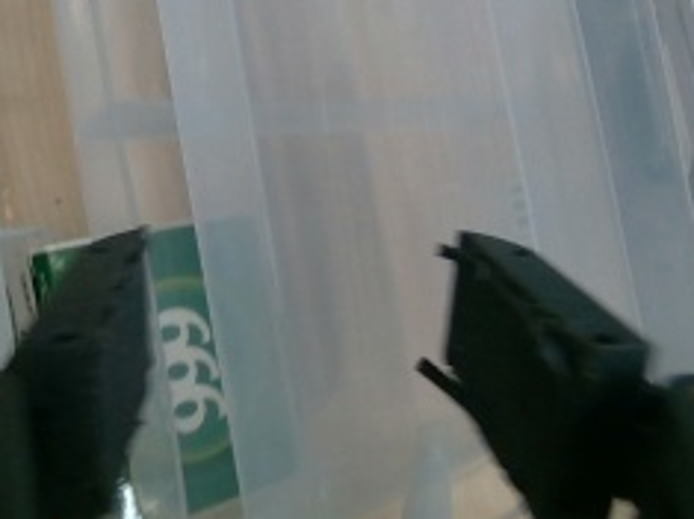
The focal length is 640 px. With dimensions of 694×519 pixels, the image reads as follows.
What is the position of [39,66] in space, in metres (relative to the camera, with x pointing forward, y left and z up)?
(0.244, 0.125, 0.079)

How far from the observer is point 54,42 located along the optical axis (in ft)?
0.82

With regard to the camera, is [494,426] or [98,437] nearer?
[98,437]

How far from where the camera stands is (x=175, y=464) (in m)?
0.18

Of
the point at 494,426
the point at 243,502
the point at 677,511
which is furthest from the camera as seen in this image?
the point at 243,502

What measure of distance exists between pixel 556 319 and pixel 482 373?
0.02m

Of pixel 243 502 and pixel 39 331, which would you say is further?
pixel 243 502

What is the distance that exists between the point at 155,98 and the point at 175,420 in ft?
0.52

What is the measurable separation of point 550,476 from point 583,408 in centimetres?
1.0

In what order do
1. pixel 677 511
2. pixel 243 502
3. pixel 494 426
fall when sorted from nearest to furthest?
1. pixel 677 511
2. pixel 494 426
3. pixel 243 502

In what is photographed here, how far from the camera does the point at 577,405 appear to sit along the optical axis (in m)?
0.07

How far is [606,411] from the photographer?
75 millimetres

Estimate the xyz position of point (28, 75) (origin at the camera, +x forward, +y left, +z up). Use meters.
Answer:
(0.241, 0.129, 0.075)

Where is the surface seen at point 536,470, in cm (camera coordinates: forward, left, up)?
(8.2, -2.2, -2.5)

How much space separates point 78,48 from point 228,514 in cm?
19.5

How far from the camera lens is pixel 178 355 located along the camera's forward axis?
0.18 metres

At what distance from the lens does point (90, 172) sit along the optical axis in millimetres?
254

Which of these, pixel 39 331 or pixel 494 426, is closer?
pixel 39 331

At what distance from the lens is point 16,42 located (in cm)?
23.9

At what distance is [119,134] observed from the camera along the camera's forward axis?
0.27 metres

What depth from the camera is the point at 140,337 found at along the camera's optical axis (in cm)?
9.0
